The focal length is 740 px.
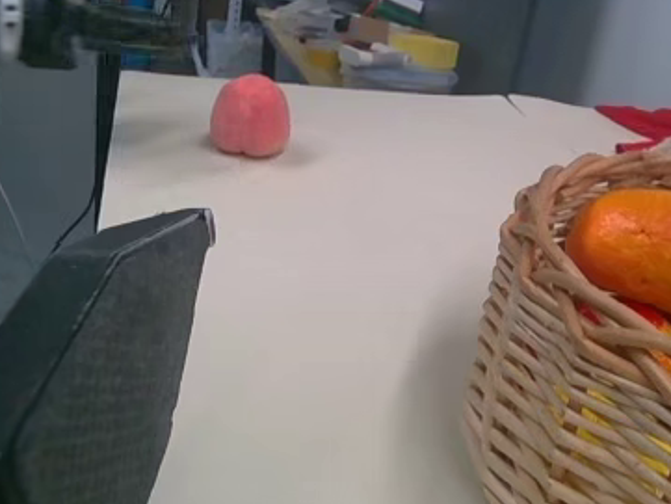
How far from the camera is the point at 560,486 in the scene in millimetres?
205

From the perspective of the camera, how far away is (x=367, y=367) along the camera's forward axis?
0.327 meters

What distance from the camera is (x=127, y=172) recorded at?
54.4cm

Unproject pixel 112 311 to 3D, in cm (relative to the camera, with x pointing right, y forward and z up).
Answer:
(-2.1, 7.1, -0.5)

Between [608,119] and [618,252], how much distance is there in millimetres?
569

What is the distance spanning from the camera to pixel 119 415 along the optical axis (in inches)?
2.89

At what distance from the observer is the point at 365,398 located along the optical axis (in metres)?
0.309

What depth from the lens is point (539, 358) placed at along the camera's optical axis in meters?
0.210

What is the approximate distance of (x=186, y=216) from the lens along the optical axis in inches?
3.83

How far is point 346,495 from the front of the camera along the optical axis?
26.2 centimetres

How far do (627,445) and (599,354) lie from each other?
26mm

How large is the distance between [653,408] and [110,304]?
145 mm

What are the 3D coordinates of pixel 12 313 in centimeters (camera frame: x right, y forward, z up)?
(-2.8, 6.7, -0.5)

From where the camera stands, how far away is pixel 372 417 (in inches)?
11.73

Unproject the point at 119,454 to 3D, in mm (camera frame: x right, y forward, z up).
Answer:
(-21, 74, -19)
